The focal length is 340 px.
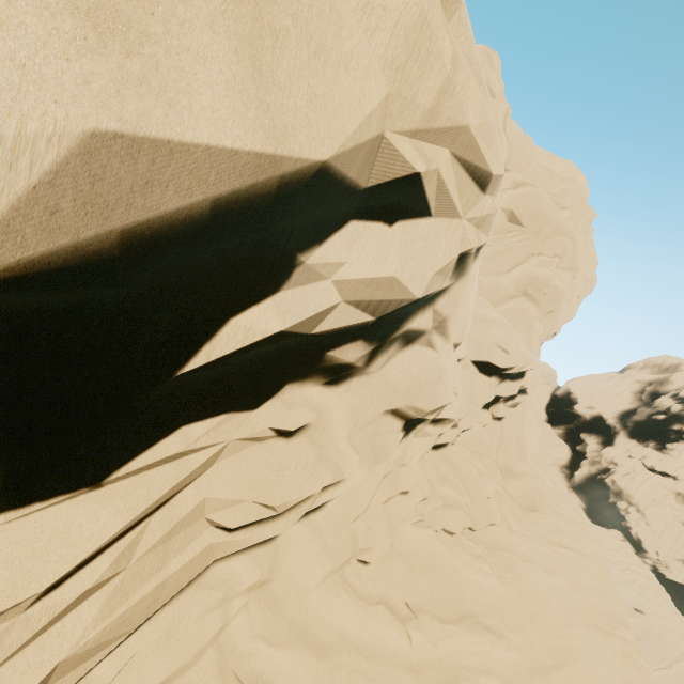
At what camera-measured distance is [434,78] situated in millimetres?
3404

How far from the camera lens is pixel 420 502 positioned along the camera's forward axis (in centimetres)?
1197

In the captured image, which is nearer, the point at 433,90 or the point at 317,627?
the point at 433,90

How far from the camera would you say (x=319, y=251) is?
143 inches

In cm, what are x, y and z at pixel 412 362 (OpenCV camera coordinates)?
(143, 43, 700)

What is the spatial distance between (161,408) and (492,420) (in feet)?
55.4

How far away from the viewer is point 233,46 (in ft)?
5.89

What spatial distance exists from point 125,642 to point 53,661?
199cm

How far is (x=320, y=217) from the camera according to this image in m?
3.37

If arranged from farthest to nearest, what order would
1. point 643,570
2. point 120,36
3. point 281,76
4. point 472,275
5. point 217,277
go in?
1. point 643,570
2. point 472,275
3. point 217,277
4. point 281,76
5. point 120,36

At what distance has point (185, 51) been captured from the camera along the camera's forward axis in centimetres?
158

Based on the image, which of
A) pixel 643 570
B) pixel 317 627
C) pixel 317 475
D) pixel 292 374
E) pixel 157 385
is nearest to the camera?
pixel 157 385

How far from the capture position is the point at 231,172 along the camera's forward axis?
6.27ft

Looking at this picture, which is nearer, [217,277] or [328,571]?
[217,277]

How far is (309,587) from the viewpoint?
806cm

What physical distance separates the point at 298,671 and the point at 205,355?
8124 mm

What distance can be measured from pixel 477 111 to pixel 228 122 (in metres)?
3.44

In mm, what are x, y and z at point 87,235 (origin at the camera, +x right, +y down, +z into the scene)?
(-1124, -469, 1508)

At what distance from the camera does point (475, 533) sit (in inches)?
559

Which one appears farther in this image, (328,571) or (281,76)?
(328,571)

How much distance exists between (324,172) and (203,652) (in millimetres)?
7962

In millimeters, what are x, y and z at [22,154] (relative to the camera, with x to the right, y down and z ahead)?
(-1119, -658, 1199)

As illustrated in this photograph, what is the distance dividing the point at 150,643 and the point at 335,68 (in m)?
7.68
